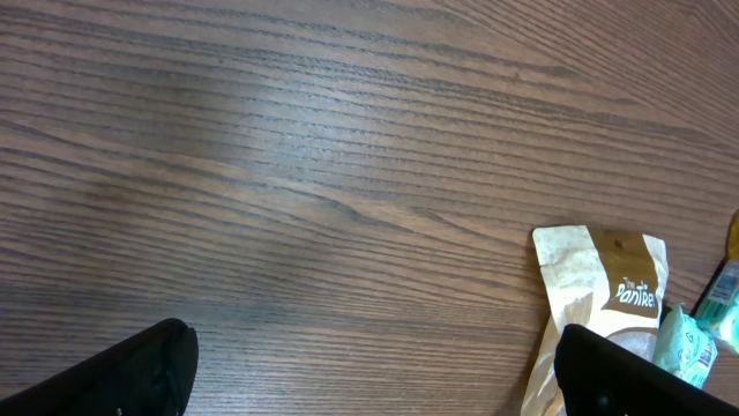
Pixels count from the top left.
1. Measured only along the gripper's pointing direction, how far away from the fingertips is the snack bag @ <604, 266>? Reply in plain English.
Close to 14.4 centimetres.
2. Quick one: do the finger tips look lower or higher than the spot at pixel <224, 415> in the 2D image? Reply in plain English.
In the 2D image, the finger tips appear higher than the spot at pixel <224, 415>.
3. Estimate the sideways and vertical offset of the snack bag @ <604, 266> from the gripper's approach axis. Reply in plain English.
You'd move 16.3 centimetres right and 7.7 centimetres down.
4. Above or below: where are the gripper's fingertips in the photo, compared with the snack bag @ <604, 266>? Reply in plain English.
In the photo, the gripper's fingertips are below the snack bag @ <604, 266>.
